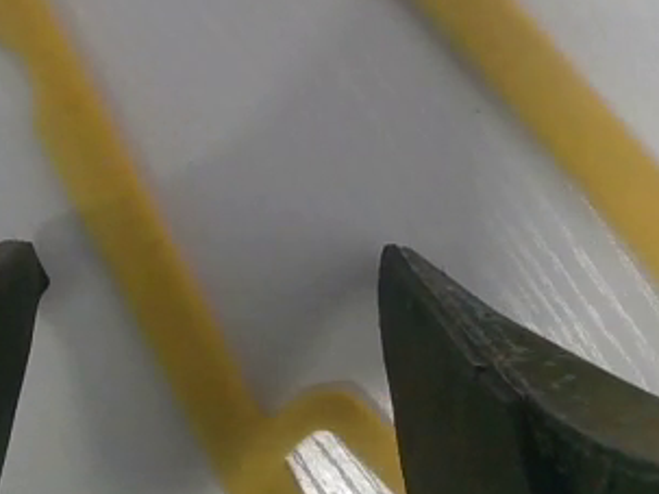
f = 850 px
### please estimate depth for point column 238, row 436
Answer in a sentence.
The range from the camera to point column 238, row 436 is 15.8 cm.

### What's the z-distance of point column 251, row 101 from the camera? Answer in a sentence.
Along the camera's viewing axis, point column 251, row 101 is 14.3 cm out.

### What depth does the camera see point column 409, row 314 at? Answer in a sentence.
Seen from the camera, point column 409, row 314 lies at a depth of 12.7 cm.

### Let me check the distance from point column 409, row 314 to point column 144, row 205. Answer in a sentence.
In the real scene, point column 409, row 314 and point column 144, row 205 are separated by 5.0 cm, point to point.

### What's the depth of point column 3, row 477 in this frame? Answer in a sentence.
The range from the camera to point column 3, row 477 is 15.7 cm.

